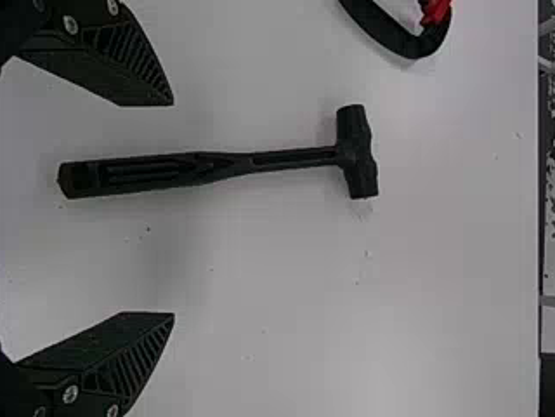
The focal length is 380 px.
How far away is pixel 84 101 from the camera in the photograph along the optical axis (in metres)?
0.23

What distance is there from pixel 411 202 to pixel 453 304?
10.1 centimetres

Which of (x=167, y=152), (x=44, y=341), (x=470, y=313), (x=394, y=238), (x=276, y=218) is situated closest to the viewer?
(x=44, y=341)

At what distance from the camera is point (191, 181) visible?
0.24 metres

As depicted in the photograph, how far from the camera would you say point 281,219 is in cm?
27.2

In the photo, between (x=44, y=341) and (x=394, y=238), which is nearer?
(x=44, y=341)

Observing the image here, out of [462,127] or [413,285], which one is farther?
[462,127]

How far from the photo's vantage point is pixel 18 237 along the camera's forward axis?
21.2cm

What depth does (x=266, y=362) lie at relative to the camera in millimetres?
258

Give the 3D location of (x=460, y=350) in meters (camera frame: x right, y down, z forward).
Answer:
(0.163, 0.127, 0.323)

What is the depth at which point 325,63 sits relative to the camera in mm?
297

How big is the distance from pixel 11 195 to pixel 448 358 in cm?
33.9

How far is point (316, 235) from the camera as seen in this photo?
0.28 meters

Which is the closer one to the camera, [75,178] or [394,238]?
[75,178]

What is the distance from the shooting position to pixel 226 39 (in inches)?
10.53

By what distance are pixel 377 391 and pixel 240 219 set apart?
0.565ft

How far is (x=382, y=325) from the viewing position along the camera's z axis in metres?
0.29

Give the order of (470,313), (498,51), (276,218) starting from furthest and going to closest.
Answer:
(498,51)
(470,313)
(276,218)

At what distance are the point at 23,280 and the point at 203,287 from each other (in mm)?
96

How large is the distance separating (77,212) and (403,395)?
27.1cm

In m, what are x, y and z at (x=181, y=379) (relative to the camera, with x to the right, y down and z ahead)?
(-0.059, 0.105, 0.237)

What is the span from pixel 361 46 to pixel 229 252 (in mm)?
204

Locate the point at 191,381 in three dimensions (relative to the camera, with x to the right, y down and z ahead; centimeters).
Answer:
(-5.3, 10.8, 23.9)
